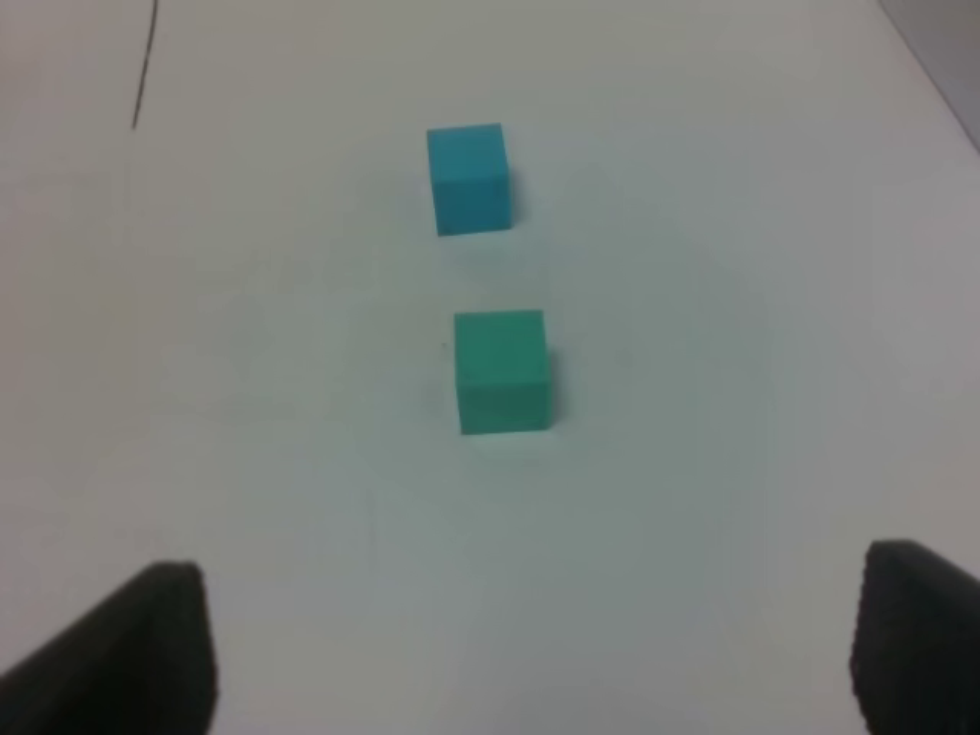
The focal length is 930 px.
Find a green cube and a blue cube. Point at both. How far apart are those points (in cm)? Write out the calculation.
Green cube: at (501, 348), depth ≈ 40.7 cm
Blue cube: at (467, 156), depth ≈ 48.6 cm
Gap across the image ≈ 10.3 cm
Depth gap = 48.6 - 40.7 = 7.9 cm
Distance = √(gap across the image² + depth gap²) = √(10.3² + 7.9²) = 13.0 cm
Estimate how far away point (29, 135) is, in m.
0.564
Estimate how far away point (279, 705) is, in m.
0.351
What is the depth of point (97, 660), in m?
0.095
